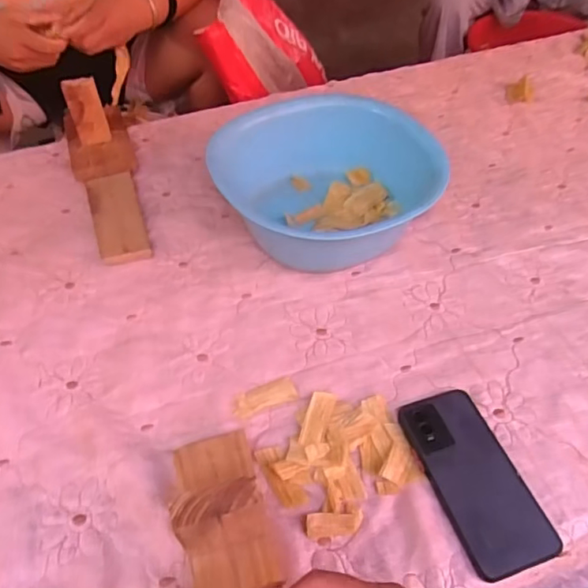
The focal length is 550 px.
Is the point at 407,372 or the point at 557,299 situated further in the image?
the point at 557,299

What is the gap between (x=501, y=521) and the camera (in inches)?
18.65

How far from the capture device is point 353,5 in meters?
2.040

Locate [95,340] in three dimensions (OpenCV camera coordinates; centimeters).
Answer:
(-21.9, 5.2, 60.5)

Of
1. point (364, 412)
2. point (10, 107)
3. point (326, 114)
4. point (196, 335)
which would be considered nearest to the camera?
point (364, 412)

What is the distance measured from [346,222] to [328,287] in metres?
0.107

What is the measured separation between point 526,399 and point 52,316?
1.721 feet

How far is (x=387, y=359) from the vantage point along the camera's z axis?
0.588 m

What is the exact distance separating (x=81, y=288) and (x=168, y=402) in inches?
7.83

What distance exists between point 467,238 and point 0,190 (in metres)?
0.641

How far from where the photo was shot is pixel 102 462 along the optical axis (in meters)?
0.510

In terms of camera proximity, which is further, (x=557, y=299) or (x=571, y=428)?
(x=557, y=299)

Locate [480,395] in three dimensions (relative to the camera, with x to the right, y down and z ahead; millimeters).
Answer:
(191, 104, 562)

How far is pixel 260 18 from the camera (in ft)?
3.215

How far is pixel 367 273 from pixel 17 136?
0.823m

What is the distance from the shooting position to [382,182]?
73.4 cm

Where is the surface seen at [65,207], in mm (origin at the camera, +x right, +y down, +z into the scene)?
(-311, -117, 744)

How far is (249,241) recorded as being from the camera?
699mm

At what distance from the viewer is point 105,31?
77.0cm

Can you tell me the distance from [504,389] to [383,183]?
31.3 centimetres

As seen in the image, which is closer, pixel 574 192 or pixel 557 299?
pixel 557 299

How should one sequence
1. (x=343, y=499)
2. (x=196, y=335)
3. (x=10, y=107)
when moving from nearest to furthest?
(x=343, y=499) < (x=196, y=335) < (x=10, y=107)

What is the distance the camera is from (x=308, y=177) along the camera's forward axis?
2.499ft
